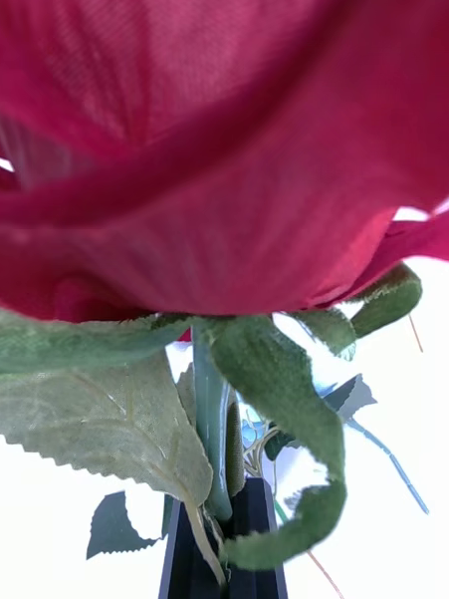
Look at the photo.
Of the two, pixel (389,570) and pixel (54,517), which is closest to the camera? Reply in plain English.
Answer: Measured from the camera, the closer of pixel (389,570) and pixel (54,517) is pixel (54,517).
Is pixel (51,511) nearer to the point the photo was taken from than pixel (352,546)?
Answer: Yes
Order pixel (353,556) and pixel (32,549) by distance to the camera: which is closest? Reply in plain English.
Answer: The nearer to the camera, of pixel (353,556) and pixel (32,549), is pixel (32,549).
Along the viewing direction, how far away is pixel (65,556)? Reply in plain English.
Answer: Seen from the camera, pixel (65,556) lies at a depth of 25.6 centimeters.
